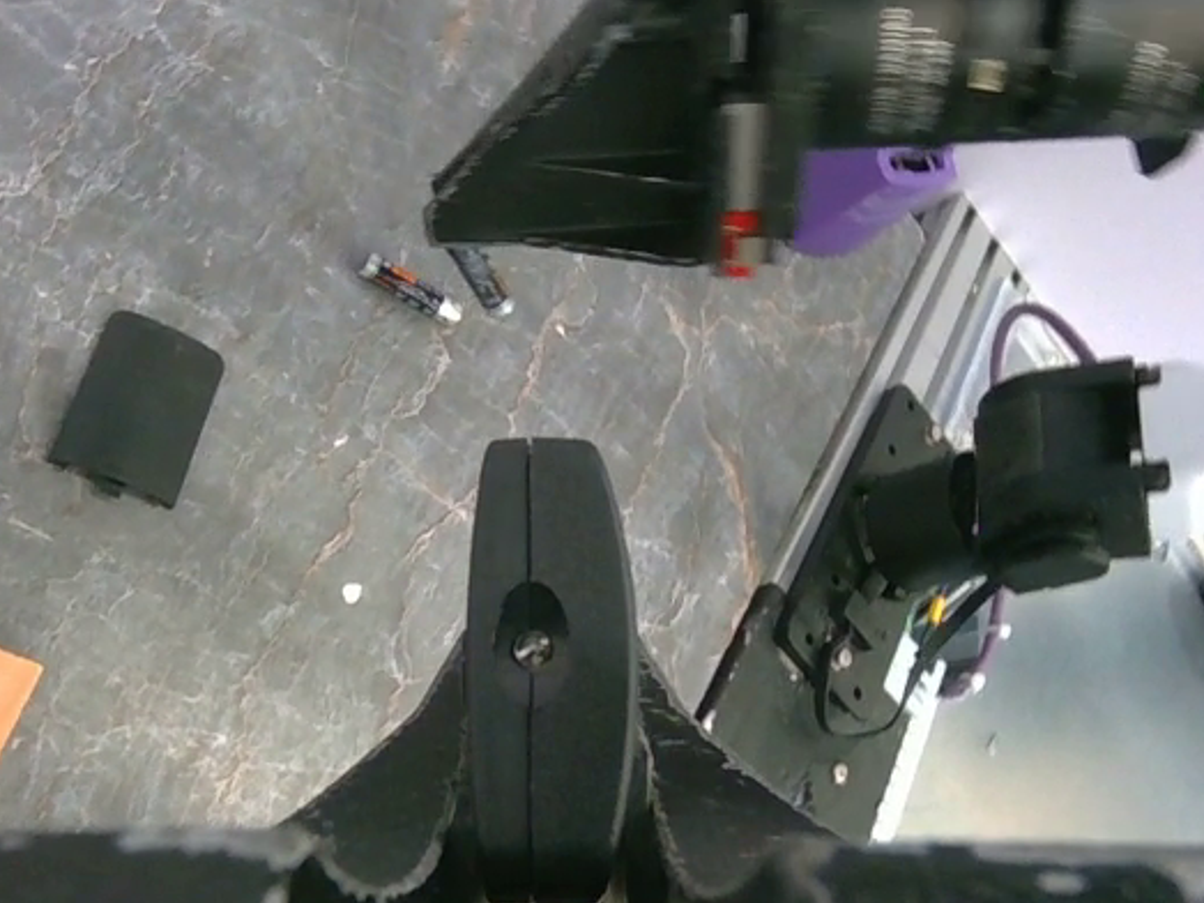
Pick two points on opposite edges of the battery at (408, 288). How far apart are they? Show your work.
Actual span: about 4.2 cm
Opposite edges: (364, 261), (458, 319)
Apparent span = sqrt((458 - 364)^2 + (319 - 261)^2) = 110 px
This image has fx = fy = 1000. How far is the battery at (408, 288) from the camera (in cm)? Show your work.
Distance from the camera = focal length * actual span / apparent span = 1000 * 4.2 / 110 = 38.2 cm
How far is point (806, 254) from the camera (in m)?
0.562
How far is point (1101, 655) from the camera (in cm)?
65.2
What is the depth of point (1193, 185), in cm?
62.6
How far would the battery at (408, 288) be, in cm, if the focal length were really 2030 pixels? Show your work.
Distance from the camera = focal length * actual span / apparent span = 2030 * 4.2 / 110 = 77.5 cm
